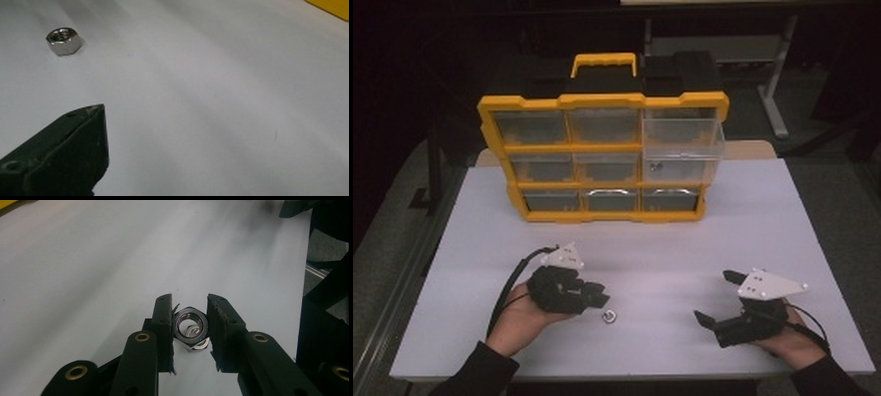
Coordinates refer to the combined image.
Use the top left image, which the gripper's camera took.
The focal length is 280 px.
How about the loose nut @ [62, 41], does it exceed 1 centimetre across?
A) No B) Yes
B) Yes
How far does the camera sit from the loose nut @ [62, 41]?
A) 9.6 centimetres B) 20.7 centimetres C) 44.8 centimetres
B) 20.7 centimetres
